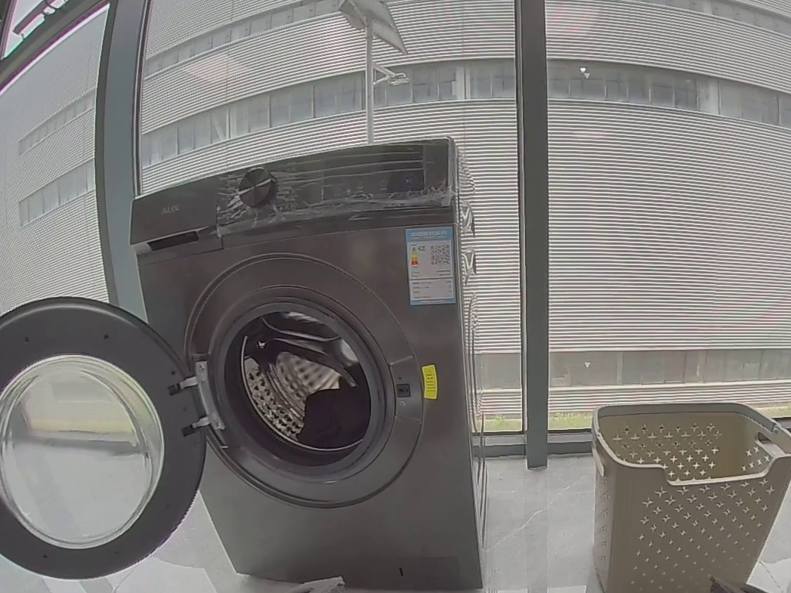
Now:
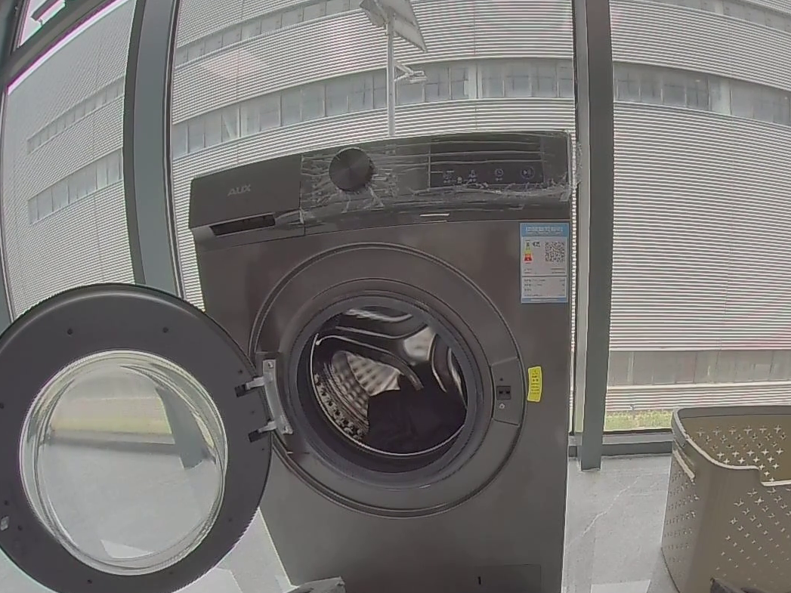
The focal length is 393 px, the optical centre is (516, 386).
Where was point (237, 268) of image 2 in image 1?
[171, 279]
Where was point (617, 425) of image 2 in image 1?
[570, 424]
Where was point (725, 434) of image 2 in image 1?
[653, 433]
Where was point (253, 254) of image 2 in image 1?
[183, 266]
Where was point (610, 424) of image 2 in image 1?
[559, 423]
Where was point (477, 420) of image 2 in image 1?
[384, 417]
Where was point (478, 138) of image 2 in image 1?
[368, 151]
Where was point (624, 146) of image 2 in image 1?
[563, 145]
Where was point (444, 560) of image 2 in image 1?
[367, 551]
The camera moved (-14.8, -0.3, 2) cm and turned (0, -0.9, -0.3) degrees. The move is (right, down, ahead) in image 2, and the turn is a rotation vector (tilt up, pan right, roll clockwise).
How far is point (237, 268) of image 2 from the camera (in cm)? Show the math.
Match in image 1: (171, 279)
Lens distortion: too large to triangulate
Depth by eye ~ 49.9 cm
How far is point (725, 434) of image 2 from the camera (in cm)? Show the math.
Match in image 1: (653, 433)
Lens distortion: too large to triangulate
Depth by eye ~ 80.8 cm
